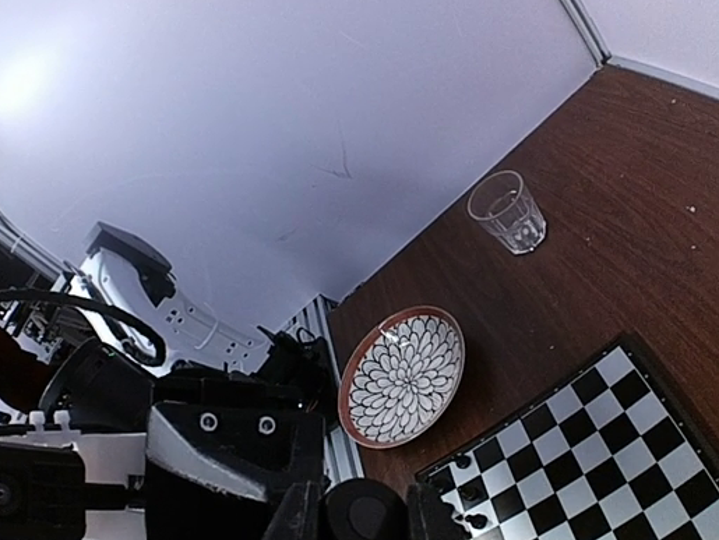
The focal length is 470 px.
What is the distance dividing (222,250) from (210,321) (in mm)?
283

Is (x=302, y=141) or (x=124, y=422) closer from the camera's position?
(x=124, y=422)

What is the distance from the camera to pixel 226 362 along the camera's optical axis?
60.7 cm

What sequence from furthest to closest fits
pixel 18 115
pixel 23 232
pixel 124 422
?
1. pixel 23 232
2. pixel 18 115
3. pixel 124 422

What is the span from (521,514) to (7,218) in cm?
92.0

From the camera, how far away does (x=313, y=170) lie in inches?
31.25

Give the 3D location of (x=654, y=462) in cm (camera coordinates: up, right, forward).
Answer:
(-16.9, 25.6, 33.5)

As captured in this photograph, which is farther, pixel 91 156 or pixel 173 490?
pixel 91 156

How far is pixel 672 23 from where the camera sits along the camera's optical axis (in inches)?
20.11

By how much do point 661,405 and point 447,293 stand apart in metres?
0.37

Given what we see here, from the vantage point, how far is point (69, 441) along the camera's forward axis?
15.0 cm

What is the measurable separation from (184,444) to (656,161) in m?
0.63

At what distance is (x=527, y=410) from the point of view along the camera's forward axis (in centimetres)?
46.3

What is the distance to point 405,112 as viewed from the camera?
769mm

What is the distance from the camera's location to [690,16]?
0.47 metres

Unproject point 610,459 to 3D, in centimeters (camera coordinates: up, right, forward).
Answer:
(-17.4, 22.8, 36.7)

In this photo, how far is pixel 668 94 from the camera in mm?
574

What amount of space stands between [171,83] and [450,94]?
46.4 centimetres

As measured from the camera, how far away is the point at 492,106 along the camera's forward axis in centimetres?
79.2

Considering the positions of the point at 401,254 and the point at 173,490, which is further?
the point at 401,254

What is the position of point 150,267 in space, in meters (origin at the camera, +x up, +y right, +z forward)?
(0.002, -0.226, 0.478)

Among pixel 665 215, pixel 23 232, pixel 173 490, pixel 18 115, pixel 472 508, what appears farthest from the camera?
pixel 23 232

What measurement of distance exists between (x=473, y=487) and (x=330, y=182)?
549 millimetres
